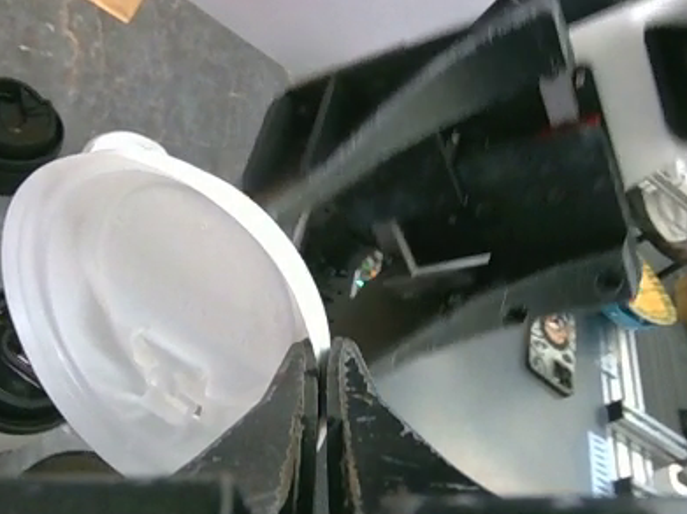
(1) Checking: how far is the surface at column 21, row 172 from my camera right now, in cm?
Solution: about 55.6 cm
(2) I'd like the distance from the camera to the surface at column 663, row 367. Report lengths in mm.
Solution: about 2595 mm
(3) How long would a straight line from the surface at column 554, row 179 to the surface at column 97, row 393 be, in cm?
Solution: about 15.7 cm
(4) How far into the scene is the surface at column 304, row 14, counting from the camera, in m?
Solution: about 0.890 m
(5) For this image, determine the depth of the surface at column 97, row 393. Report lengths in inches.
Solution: about 7.1 in
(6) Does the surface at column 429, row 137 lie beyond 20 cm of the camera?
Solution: yes
